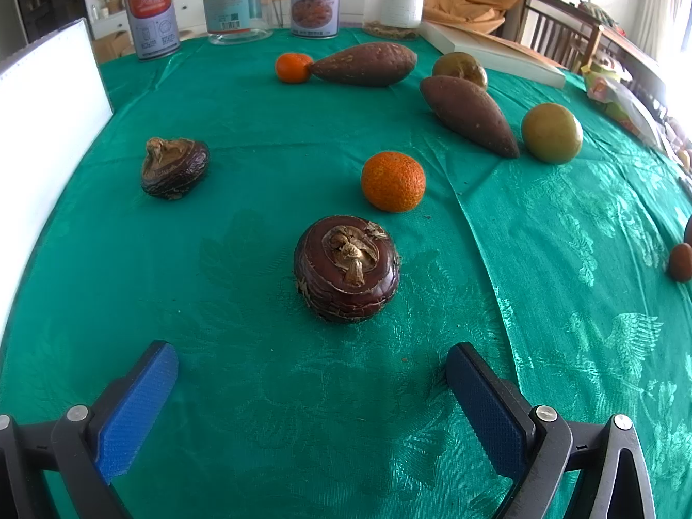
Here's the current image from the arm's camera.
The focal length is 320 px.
> How wide is the orange mandarin @ (393,181) from the gripper's point of view (inches)? Format: JSON
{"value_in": 1.2}
> closer to camera: the green tablecloth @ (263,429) or the orange mandarin @ (393,181)? Format: JSON
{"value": "green tablecloth"}
> Report the depth value at the small mandarin @ (292,67). I need it in inches. Format: JSON
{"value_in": 9.2}
> Estimate the distance that separates the green tablecloth and the orange mandarin @ (393,181). I need it in inches. Format: JSON
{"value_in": 4.6}
